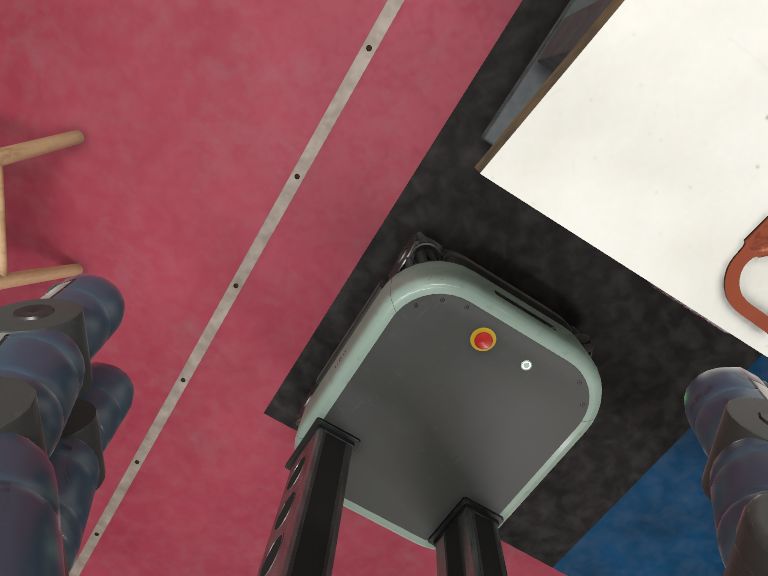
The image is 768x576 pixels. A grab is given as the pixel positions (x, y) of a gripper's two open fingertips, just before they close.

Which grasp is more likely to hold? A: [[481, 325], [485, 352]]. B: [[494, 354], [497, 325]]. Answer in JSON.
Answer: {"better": "A", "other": "slips"}

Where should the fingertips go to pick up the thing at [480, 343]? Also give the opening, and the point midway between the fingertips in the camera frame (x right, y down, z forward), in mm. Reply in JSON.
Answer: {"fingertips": [[468, 343], [498, 335]], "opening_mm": 56, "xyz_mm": [183, 94, 975]}

